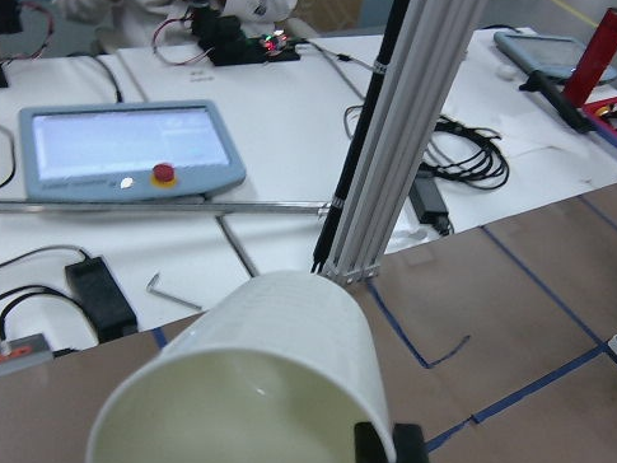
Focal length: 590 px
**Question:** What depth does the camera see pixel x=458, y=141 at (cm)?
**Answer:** 115.6cm

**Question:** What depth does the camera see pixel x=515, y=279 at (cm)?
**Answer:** 78.0cm

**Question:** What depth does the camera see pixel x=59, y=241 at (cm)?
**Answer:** 77.3cm

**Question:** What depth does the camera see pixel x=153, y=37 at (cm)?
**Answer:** 122.4cm

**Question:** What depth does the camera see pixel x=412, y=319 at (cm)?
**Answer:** 68.8cm

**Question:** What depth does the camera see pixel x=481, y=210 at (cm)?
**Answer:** 101.3cm

